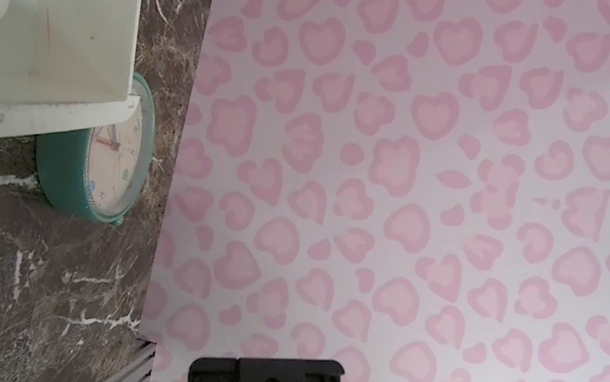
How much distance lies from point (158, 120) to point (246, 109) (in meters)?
0.206

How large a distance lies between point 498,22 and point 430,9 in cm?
10.2

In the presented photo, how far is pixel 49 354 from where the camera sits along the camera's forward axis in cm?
41.9

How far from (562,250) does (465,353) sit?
20.3cm

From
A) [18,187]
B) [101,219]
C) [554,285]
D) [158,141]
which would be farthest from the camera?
[554,285]

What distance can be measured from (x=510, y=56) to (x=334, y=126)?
277 millimetres

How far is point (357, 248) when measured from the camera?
2.360ft

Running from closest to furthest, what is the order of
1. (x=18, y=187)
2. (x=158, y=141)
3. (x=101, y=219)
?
(x=18, y=187) → (x=101, y=219) → (x=158, y=141)

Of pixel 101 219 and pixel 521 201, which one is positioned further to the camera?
pixel 521 201

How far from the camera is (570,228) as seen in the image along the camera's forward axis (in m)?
0.699

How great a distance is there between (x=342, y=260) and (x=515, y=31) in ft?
1.345

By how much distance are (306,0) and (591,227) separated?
1.757 ft

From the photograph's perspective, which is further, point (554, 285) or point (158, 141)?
point (554, 285)

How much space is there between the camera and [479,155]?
71.3cm

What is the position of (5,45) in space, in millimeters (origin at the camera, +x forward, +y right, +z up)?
(284, -181, 81)

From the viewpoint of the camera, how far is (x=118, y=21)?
301mm

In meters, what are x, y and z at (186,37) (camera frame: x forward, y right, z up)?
(0.597, -0.149, 0.177)

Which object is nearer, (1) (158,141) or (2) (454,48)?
(1) (158,141)

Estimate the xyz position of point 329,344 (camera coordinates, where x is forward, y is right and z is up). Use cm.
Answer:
(71.6, 3.8, -22.9)

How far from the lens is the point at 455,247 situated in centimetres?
70.9

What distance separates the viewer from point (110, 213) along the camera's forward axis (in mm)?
407

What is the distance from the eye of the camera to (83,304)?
46.8 cm

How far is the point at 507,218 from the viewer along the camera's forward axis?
0.706 metres
